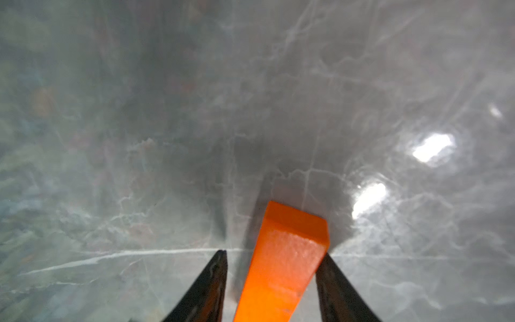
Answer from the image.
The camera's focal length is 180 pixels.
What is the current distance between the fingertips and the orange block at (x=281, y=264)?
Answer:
About 0.017 meters straight-line.
